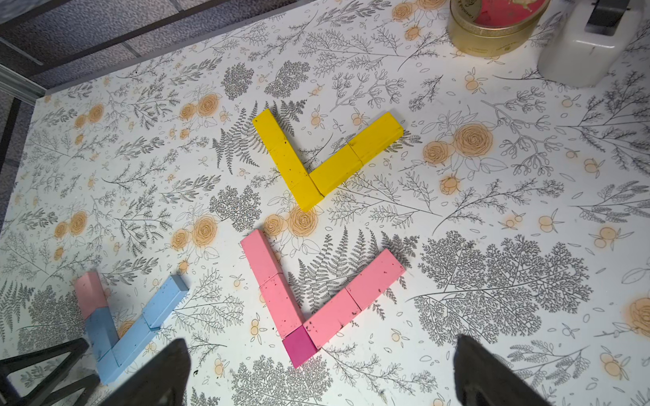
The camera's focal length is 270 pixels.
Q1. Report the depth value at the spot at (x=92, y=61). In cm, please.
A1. That's 55.5 cm.

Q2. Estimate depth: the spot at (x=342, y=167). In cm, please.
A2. 33.1 cm, roughly.

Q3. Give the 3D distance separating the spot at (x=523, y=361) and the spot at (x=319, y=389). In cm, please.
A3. Just about 19.9 cm.

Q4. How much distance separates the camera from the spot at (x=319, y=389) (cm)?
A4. It's 29.1 cm away.

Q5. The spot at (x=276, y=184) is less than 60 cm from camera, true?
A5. Yes.

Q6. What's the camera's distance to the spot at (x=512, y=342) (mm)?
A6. Close to 256 mm.

